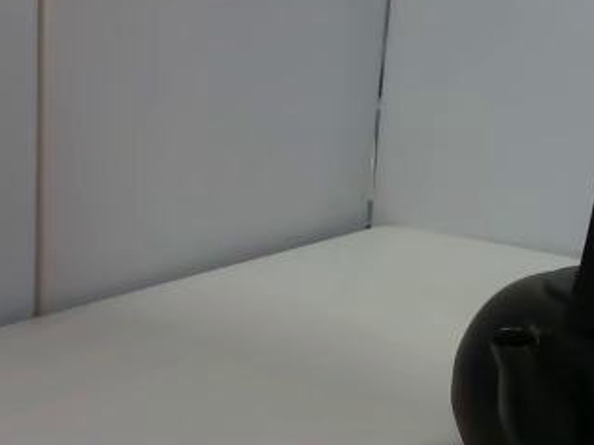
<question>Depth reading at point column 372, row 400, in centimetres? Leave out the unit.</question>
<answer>56.4</answer>
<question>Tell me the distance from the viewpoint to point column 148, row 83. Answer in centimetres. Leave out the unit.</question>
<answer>72.3</answer>
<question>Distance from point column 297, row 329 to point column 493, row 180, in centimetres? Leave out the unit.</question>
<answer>34.2</answer>
